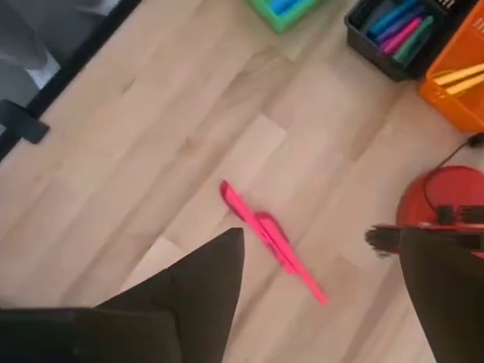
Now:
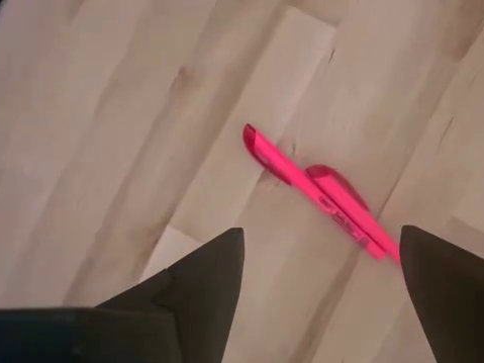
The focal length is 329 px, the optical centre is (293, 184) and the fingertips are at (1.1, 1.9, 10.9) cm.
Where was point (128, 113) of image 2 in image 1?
[147, 159]
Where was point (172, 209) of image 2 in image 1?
[165, 226]
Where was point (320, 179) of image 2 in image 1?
[263, 220]
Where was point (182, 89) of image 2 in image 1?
[185, 150]
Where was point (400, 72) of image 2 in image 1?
[320, 163]
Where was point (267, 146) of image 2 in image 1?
[233, 195]
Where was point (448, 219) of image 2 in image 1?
[335, 255]
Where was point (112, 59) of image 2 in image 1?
[143, 123]
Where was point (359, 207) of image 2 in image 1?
[283, 241]
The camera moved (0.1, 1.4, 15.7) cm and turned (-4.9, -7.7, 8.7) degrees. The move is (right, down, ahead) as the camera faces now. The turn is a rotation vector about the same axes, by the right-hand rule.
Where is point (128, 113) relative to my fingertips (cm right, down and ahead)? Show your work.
Same point in image 1: (147, 159)
Lens distortion: small
Without the rotation = (147, 159) rotated by (4.9, 7.7, -8.7) degrees = (192, 151)
Disparity in x = 192 - 128 = 64 px
Pixels from centre = 192 - 293 = -101 px
Depth = (focal length * move right - pixels from centre * move ahead) / disparity = (329 * 0.1 - (-101) * 15.7) / 64 = (32.9 - (-1585.7)) / 64 = 1618.6 / 64 = 25.3 cm
Right of the camera = (x - centre x) * depth / focal length = (128 - 293) * 25.3 / 329 = -12.7 cm
Down from the camera = (y - centre y) * depth / focal length = (113 - 184) * 25.3 / 329 = -5.5 cm
From the fingertips = (right, down, depth) - fingertips = (-12.7, -5.5, 25.3) - (1.1, 1.9, 10.9) = (-13.8, -7.4, 14.4) cm
If I closed now, would that point be between the fingertips? no
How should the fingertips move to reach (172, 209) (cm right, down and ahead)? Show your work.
Same point in image 1: (165, 226)
Lens distortion: small
Without the rotation = (165, 226) rotated by (4.9, 7.7, -8.7) degrees = (220, 211)
Disparity in x = 220 - 172 = 48 px
Pixels from centre = 220 - 293 = -73 px
Depth = (focal length * move right - pixels from centre * move ahead) / disparity = (329 * 0.1 - (-73) * 15.7) / 48 = (32.9 - (-1146.1)) / 48 = 1179 / 48 = 24.6 cm
Right of the camera = (x - centre x) * depth / focal length = (172 - 293) * 24.6 / 329 = -9.0 cm
Down from the camera = (y - centre y) * depth / focal length = (209 - 184) * 24.6 / 329 = 1.9 cm
From the fingertips = (right, down, depth) - fingertips = (-9.0, 1.9, 24.6) - (1.1, 1.9, 10.9) = (-10.1, 0.0, 13.7) cm
If I closed now, would that point be between the fingertips? no
